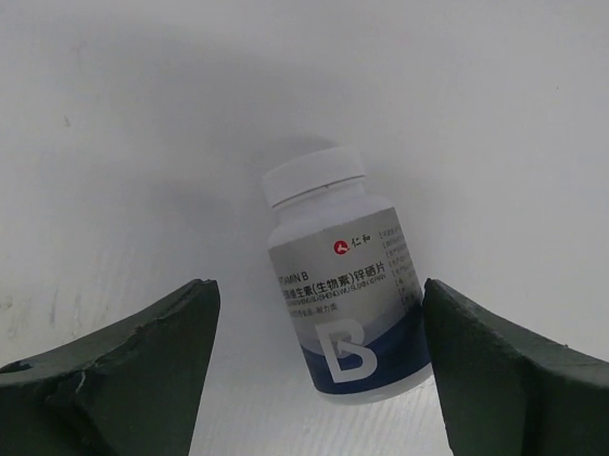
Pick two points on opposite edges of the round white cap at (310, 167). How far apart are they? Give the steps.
Real size ~ 1.2 cm
Edges: (306, 155), (317, 188)
Size in the image = sqrt((317 - 306)**2 + (188 - 155)**2) = 35 px
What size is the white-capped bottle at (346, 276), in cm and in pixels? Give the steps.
Real size ~ 8.3 cm
Edges: (306, 156), (387, 398)
Size in the image = sqrt((387 - 306)**2 + (398 - 156)**2) = 255 px
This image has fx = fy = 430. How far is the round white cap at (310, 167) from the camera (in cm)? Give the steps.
Depth = focal length * real size / size in the image = 430 * 1.2 / 35 = 14.7 cm
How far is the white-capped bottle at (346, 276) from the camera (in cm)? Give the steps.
Depth = focal length * real size / size in the image = 430 * 8.3 / 255 = 14.0 cm
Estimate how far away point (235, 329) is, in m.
0.19
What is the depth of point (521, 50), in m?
0.20
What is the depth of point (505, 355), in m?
0.08
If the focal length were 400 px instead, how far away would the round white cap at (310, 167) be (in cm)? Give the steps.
Depth = focal length * real size / size in the image = 400 * 1.2 / 35 = 13.7 cm
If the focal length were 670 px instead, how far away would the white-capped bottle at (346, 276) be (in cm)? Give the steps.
Depth = focal length * real size / size in the image = 670 * 8.3 / 255 = 21.8 cm
